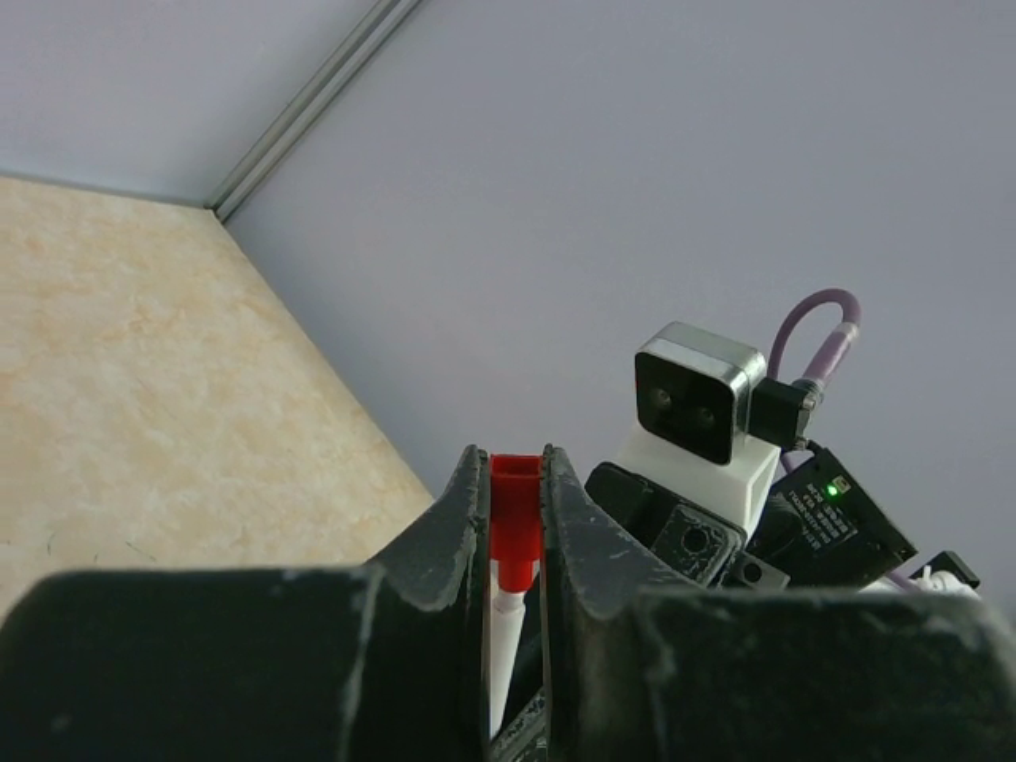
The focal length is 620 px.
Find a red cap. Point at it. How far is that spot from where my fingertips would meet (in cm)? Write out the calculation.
Where the fingertips would meet: at (520, 462), depth ≈ 14.9 cm
Red cap: at (516, 524), depth ≈ 13.5 cm
Ahead = object depth − fingertip depth = 13.5 − 14.9 = -1.4 cm
Right of the fingertips ≈ -0.1 cm
Down from the fingertips ≈ 1.2 cm
Distance = √(ahead² + right² + down²) = √((-1.4)² + (-0.1)² + 1.2²) = 1.8 cm
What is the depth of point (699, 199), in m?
0.706
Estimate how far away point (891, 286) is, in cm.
66.7
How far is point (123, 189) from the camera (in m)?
0.702
